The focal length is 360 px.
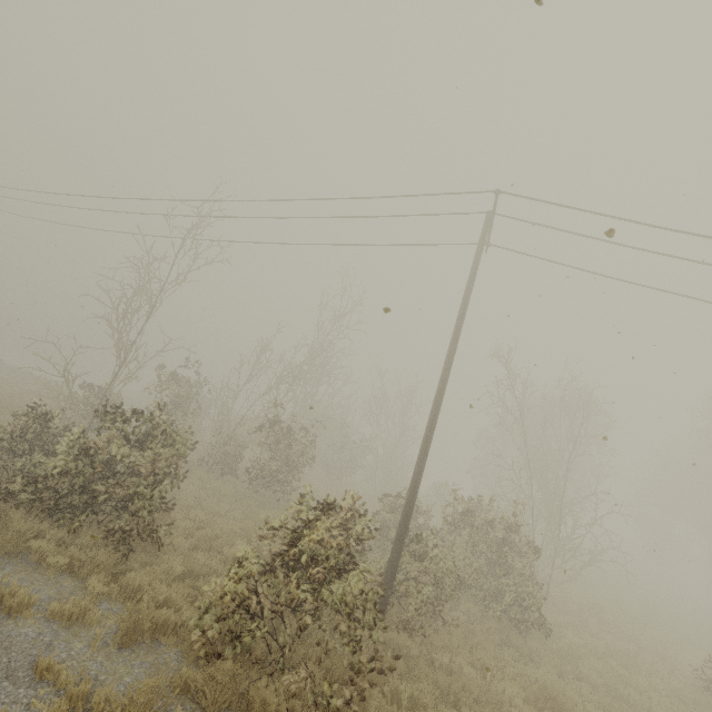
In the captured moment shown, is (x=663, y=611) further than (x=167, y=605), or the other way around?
(x=663, y=611)

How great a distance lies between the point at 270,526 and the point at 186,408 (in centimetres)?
1519

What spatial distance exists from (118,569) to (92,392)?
13.9m

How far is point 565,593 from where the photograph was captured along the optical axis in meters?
16.7

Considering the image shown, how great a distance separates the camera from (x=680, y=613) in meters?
20.1

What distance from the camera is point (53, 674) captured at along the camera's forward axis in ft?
15.7

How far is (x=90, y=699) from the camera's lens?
4.68 metres

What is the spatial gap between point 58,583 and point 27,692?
8.57 feet

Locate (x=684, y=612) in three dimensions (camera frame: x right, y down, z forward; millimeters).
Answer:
(19392, 15127, 21000)

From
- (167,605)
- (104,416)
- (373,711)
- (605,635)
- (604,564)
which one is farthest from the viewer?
(604,564)

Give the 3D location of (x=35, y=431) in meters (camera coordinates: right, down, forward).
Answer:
(-8.96, 2.10, 9.94)

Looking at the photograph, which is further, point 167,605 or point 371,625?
point 167,605

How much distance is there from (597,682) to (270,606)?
9375mm

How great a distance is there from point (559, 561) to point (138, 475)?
28254mm

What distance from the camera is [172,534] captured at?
9.45 metres

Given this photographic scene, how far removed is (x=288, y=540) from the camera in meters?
6.66

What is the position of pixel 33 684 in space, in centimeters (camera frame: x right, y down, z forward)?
(-418, 427, 462)

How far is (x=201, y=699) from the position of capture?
4.93m

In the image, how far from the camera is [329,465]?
85.8 feet

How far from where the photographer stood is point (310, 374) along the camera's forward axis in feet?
75.5

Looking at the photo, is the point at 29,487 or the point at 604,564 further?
the point at 604,564

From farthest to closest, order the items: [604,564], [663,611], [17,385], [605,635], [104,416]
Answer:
1. [604,564]
2. [17,385]
3. [663,611]
4. [605,635]
5. [104,416]

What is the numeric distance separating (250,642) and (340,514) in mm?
2467
